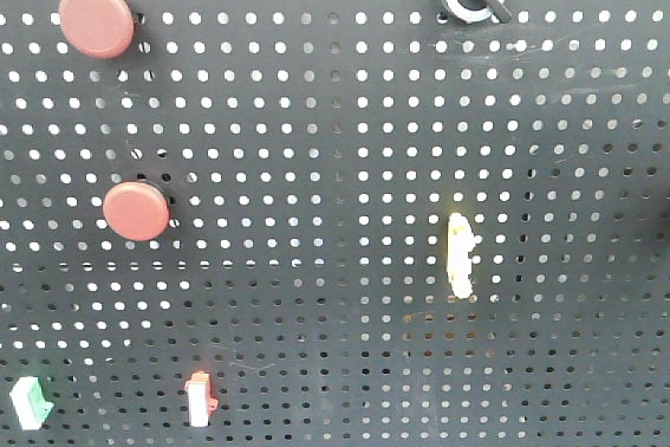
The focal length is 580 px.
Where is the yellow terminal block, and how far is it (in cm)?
(459, 265), 36.7 cm
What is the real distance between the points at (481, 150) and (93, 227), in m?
0.262
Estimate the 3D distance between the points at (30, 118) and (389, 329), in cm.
27.2
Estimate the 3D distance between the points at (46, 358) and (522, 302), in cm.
35.6
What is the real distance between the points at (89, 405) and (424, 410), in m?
0.264
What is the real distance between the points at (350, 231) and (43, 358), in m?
0.252
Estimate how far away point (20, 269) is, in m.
0.401
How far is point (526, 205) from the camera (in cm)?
39.1
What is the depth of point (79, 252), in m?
0.398
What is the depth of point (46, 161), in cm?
36.9
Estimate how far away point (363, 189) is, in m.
0.385
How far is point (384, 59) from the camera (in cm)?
34.8
